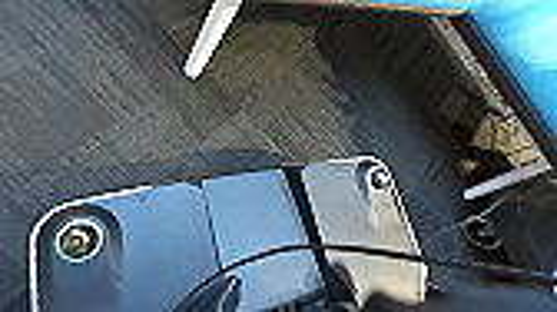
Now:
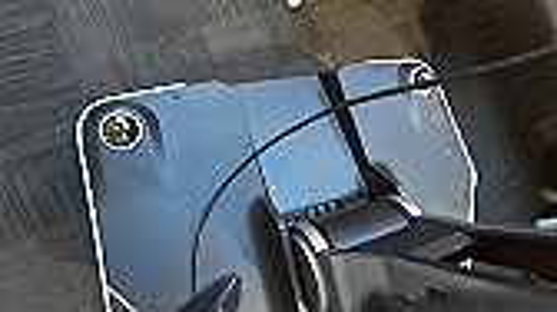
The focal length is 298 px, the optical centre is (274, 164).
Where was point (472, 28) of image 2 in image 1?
[365, 43]
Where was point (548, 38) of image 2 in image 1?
[427, 32]
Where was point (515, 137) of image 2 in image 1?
[428, 129]
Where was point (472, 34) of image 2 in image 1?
[366, 49]
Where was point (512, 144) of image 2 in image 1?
[427, 136]
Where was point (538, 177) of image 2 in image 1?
[455, 157]
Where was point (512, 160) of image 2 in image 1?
[431, 151]
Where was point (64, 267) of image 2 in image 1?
out of view
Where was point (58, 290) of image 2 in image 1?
out of view
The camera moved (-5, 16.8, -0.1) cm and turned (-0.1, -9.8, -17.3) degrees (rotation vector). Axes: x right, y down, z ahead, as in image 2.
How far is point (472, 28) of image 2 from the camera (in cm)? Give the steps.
In image 1: (365, 43)
Lens distortion: small
Corrected for the turn = (365, 43) rotated by (0.1, 9.8, 17.3) degrees = (460, 76)
Shift in y = 76 − 28 = 48 px
Pixels from centre = 76 − 164 = -88 px
Depth = (focal length × move down − pixels from centre × move ahead) / shift = (298 × 16.8 − (-88) × (-0.1)) / 48 = (5006.4 − 8.8) / 48 = 4997.6 / 48 = 104.1 cm
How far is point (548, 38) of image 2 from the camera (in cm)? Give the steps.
In image 1: (427, 32)
Lens distortion: small
Corrected for the turn = (427, 32) rotated by (0.1, 9.8, 17.3) degrees = (536, 81)
Shift in y = 81 − 38 = 43 px
Pixels from centre = 81 − 164 = -83 px
Depth = (focal length × move down − pixels from centre × move ahead) / shift = (298 × 16.8 − (-83) × (-0.1)) / 43 = (5006.4 − 8.3) / 43 = 4998.1 / 43 = 116.2 cm
